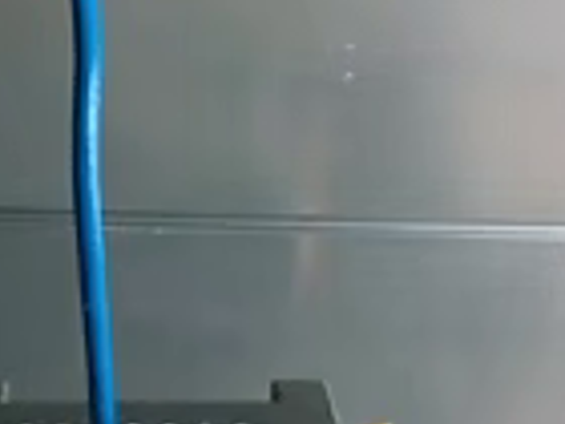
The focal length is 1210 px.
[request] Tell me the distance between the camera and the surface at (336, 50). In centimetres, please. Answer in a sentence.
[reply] It's 26cm away.
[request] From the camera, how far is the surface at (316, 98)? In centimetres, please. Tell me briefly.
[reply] Roughly 26cm from the viewpoint.
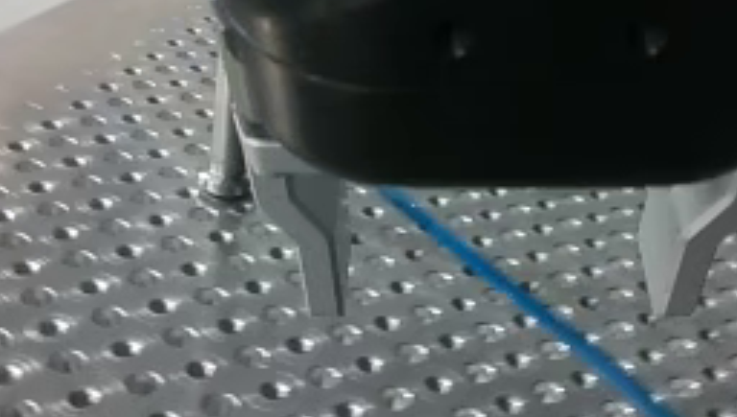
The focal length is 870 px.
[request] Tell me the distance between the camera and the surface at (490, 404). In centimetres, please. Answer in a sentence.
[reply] It's 23cm away.
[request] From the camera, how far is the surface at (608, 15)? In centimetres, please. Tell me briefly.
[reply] Roughly 8cm from the viewpoint.
